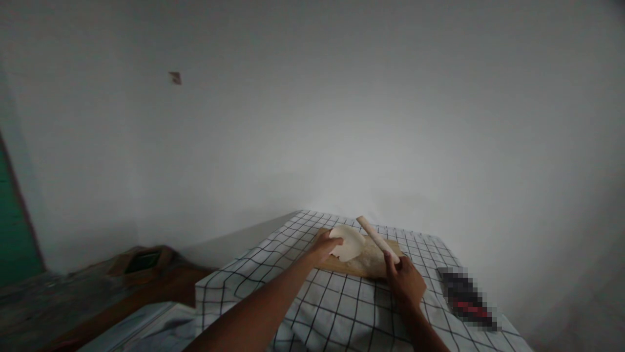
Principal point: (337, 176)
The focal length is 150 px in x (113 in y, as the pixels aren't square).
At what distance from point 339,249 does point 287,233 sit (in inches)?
8.51

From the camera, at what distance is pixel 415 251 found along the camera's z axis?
56.2 cm

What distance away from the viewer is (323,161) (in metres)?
0.708

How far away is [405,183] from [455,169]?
0.673 ft

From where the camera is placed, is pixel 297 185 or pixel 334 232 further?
pixel 297 185

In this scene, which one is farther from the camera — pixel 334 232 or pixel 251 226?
pixel 251 226

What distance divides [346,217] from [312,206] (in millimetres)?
178

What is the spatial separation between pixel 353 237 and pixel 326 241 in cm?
10.2

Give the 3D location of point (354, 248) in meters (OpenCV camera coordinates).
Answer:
(0.051, 0.291, 0.474)

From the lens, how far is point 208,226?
37.07 inches

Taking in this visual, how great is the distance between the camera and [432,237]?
2.220ft

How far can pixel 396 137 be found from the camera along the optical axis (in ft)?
2.118

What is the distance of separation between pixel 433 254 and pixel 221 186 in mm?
1079

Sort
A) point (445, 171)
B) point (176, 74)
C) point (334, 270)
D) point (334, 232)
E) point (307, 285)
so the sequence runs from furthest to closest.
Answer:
point (176, 74) > point (445, 171) > point (334, 232) > point (334, 270) > point (307, 285)

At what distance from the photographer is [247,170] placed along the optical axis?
2.605 ft

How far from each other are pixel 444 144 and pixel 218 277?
90.3 cm

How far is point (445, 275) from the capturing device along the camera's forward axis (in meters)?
0.429

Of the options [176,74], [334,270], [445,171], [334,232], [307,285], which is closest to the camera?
[307,285]

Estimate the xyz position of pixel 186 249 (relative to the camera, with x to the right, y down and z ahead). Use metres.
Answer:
(-1.029, 0.647, 1.047)

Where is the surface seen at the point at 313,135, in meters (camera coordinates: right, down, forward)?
(-0.111, -0.245, 0.685)

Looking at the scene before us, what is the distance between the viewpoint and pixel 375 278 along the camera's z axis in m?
0.417

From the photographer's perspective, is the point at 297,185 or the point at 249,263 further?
the point at 297,185

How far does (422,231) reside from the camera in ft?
2.307
